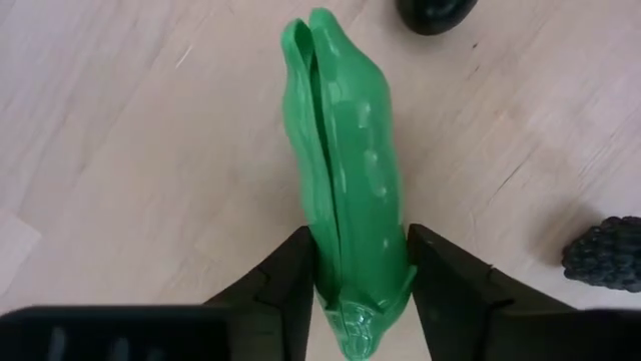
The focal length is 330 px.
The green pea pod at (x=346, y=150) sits 3 in from the camera.
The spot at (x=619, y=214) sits 4 in from the camera.
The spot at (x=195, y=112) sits 4 in from the camera.
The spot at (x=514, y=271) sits 4 in from the camera.
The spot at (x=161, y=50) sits 4 in from the camera.
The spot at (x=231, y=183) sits 4 in from the camera.
